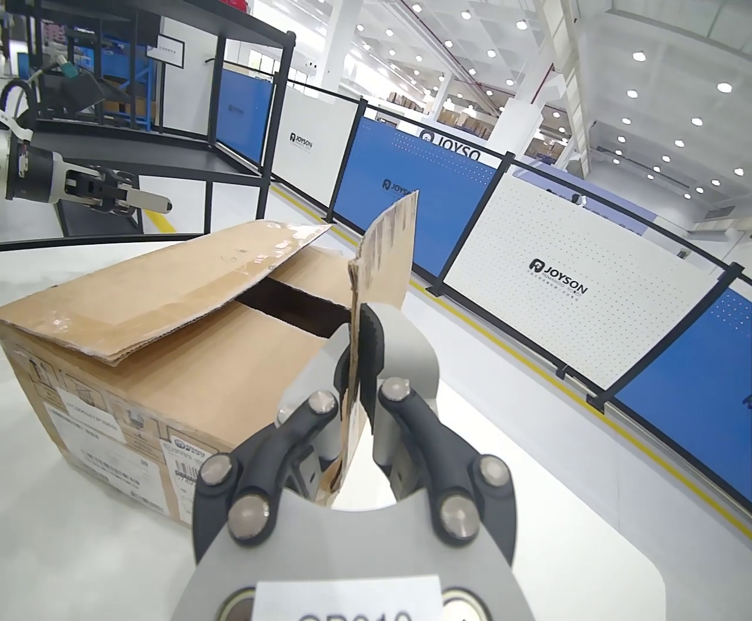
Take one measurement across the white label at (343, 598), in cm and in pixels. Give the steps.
True size ≈ 3.3 cm
Opposite edges: (255, 598), (442, 598)
Size in the image = 442 − 255 = 187 px
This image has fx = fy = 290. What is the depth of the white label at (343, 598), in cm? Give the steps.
Depth = focal length × true size ÷ size in the image = 290 × 3.3 ÷ 187 = 5.1 cm
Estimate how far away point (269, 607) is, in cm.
4.7
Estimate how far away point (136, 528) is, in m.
0.225
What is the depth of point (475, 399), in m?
1.540
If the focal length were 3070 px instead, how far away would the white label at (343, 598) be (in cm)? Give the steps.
Depth = focal length × true size ÷ size in the image = 3070 × 3.3 ÷ 187 = 54.2 cm
